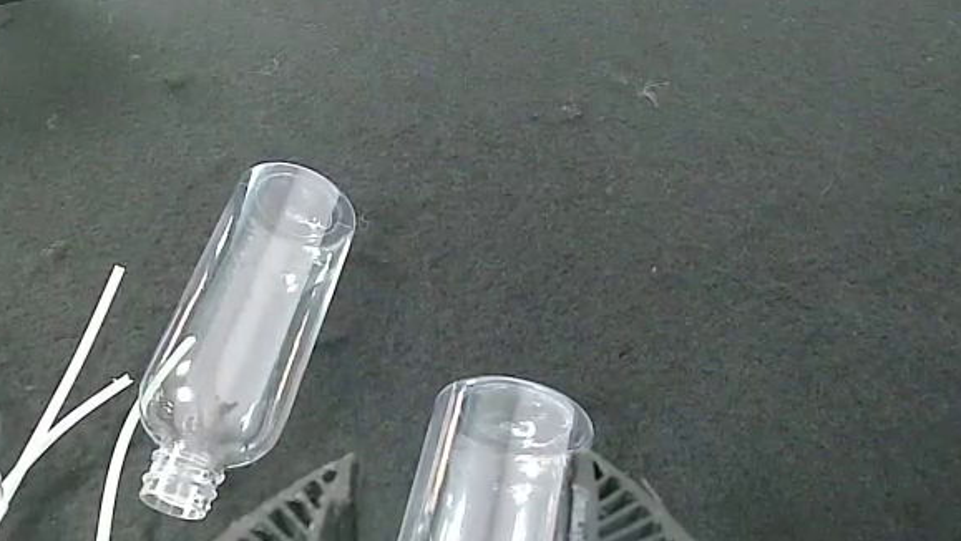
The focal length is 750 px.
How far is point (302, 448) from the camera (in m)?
0.216
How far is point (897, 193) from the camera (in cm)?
23.4
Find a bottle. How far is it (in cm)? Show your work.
Pixel: (258, 296)
Edges: (176, 312), (303, 373)
Size in pixels = sqrt((303 - 176)**2 + (373 - 312)**2) = 141 px
Real size ~ 4.1 cm
Distance = focal length * real size / size in pixels = 750 * 4.1 / 141 = 21.8 cm
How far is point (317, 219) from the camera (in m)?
0.231
